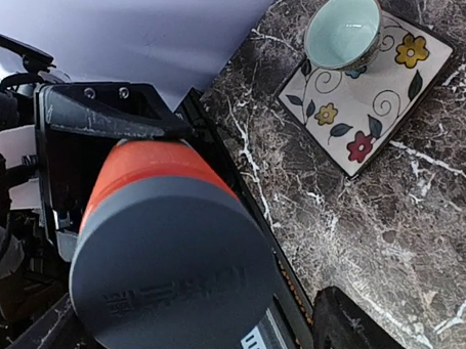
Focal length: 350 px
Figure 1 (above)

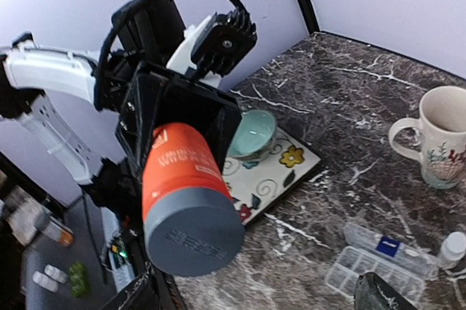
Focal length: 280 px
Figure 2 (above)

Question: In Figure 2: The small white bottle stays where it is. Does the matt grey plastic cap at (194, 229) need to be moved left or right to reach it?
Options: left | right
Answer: right

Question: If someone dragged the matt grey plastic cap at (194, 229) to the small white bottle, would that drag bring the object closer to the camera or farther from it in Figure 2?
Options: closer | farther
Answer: farther

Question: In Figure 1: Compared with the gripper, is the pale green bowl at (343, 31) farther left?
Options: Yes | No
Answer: No

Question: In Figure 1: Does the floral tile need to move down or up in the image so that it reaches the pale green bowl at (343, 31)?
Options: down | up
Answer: up

